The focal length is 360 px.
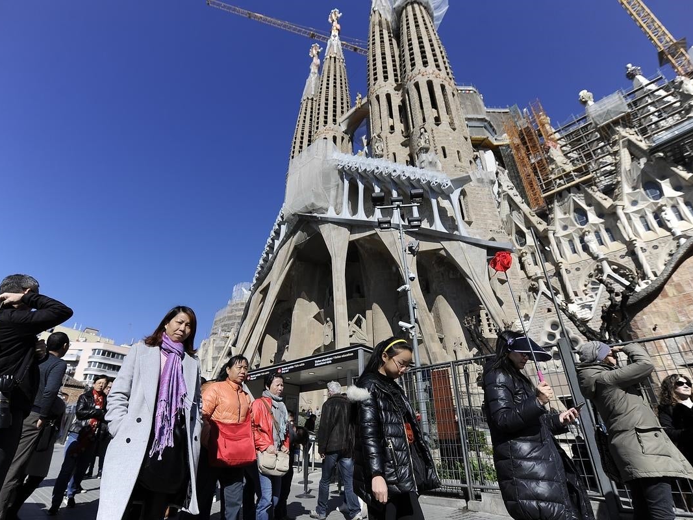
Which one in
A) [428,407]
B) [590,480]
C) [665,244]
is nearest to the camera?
[590,480]

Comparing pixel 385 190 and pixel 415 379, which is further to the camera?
pixel 385 190

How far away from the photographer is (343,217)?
1808cm

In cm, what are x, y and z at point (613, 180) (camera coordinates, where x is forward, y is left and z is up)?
(2260, -1623, 486)

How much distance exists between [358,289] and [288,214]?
22.8ft

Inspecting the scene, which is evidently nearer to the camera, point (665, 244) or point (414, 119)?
point (665, 244)

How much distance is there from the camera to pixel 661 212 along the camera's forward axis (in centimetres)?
1794

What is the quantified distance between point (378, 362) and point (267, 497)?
77.8 inches

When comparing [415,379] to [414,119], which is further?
[414,119]

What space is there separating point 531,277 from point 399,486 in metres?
20.0

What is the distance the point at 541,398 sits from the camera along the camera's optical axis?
7.62 feet

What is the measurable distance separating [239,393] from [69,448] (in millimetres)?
2897

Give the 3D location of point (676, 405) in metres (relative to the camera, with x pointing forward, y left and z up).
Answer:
(3.07, -2.72, -1.20)

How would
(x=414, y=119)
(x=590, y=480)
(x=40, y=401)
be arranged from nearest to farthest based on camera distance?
(x=40, y=401) < (x=590, y=480) < (x=414, y=119)

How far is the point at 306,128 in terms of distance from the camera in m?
39.6

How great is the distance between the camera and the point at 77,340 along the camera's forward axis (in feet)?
188

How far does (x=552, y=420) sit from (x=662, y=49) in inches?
1741

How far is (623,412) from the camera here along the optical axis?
8.99 ft

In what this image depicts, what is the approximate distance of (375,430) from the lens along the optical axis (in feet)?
6.67

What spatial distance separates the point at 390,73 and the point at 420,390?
29579mm

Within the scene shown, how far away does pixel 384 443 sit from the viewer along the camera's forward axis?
204cm

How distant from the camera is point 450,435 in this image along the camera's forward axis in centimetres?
518

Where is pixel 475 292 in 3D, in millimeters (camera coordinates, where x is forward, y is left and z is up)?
(16209, -5684, -1438)
